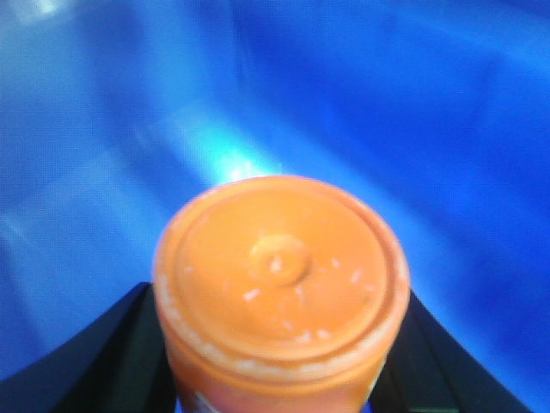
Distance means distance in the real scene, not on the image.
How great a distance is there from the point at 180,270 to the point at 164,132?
0.34 meters

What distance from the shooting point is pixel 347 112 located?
1.119ft

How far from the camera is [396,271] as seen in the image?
3.11 inches

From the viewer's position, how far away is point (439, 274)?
11.81 inches

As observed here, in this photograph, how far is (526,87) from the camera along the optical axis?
8.60 inches

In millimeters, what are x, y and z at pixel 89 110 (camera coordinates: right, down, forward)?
(-145, -64, 353)

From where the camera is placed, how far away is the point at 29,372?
0.228 ft

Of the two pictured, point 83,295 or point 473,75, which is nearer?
point 473,75

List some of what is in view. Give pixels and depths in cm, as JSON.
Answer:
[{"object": "orange cylinder", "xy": [279, 267], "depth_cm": 8.0}]

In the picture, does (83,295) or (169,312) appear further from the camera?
(83,295)

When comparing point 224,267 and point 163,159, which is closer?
point 224,267

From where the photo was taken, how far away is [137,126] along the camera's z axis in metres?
0.39

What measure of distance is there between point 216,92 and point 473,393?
39.0cm

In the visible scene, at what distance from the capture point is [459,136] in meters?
0.27

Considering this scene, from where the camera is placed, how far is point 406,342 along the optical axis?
8.2cm

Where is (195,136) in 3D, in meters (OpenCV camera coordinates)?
(-0.067, -0.050, 0.411)

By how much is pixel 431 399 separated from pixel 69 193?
0.36 m

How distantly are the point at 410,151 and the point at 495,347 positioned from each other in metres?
0.14
